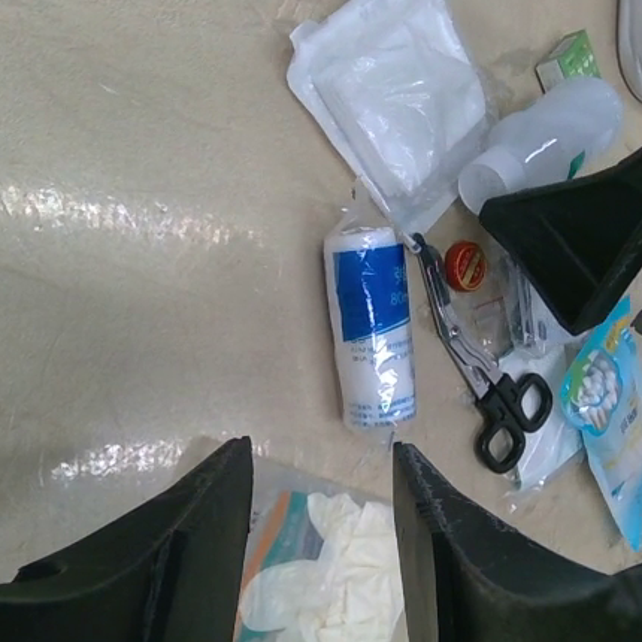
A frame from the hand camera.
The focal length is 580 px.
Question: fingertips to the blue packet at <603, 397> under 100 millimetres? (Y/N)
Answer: N

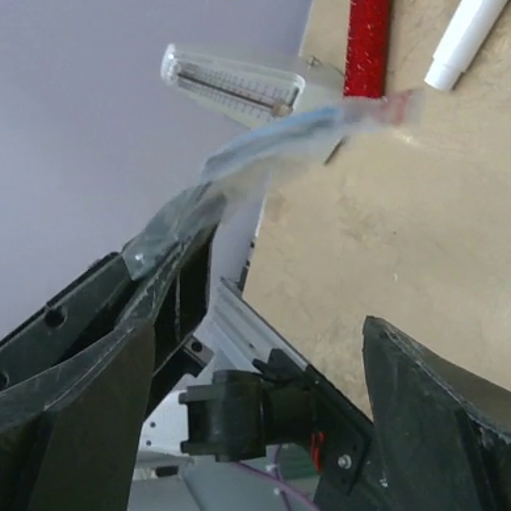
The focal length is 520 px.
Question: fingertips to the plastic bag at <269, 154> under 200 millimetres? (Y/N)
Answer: Y

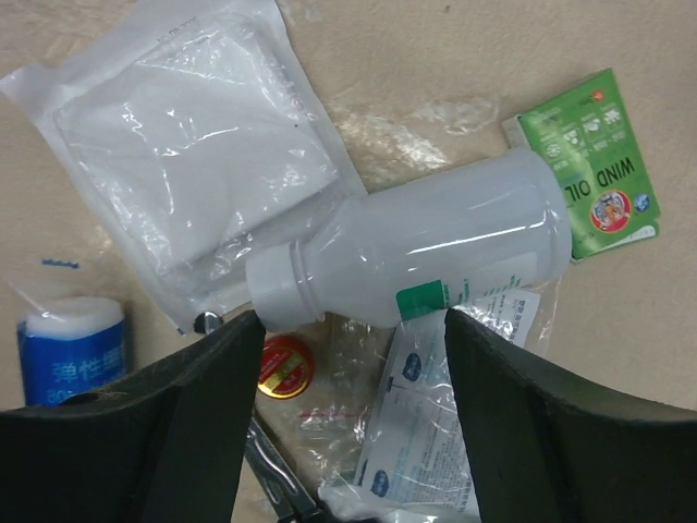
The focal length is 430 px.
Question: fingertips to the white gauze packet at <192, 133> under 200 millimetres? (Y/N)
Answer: Y

